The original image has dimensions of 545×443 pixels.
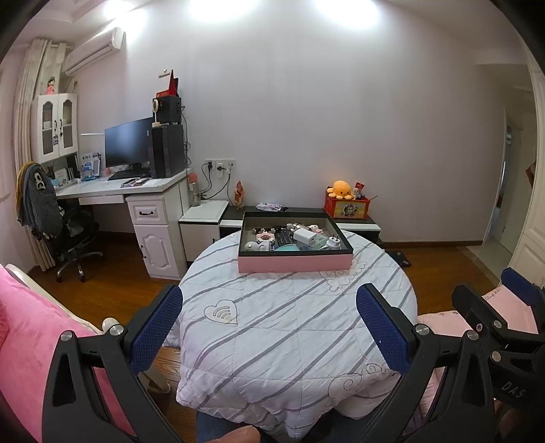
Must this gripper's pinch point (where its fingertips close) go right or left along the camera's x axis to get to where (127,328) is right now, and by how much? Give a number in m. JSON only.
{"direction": "left", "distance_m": 0.058}

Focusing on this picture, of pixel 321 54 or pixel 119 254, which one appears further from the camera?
pixel 119 254

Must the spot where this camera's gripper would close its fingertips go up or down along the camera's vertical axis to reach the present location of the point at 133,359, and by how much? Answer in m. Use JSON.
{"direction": "down", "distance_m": 0.017}

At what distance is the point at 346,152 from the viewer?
5.130 ft

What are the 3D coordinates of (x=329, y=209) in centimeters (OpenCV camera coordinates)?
(49.0, -11.6, 160.5)

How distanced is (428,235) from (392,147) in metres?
1.150

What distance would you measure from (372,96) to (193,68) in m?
1.480

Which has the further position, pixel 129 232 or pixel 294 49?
pixel 129 232

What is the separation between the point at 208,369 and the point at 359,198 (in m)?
1.610

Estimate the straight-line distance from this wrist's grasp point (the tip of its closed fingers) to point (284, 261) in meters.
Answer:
0.363

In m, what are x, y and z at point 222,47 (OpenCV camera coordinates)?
(-0.355, -1.404, 1.198)

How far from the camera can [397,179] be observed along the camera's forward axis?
1636 millimetres

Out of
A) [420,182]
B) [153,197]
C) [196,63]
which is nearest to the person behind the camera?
[153,197]

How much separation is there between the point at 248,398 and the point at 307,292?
0.255 meters

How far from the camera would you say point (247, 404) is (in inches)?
10.11

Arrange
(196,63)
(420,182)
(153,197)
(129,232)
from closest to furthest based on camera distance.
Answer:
(153,197), (196,63), (420,182), (129,232)

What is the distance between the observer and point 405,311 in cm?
35.4

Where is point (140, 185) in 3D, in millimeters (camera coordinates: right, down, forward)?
(-820, -249, 1165)

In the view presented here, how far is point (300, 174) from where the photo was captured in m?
1.654

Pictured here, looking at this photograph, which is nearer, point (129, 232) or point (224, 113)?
point (224, 113)

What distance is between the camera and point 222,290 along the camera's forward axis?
43.1 cm

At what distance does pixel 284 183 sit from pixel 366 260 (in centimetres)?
123.9

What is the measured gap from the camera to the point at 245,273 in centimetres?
49.2

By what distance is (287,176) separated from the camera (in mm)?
1660

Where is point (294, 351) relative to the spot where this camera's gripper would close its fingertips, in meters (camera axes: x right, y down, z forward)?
(0.045, 0.176, 0.170)

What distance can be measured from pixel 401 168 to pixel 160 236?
2.056 meters

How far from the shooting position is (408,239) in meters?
1.891
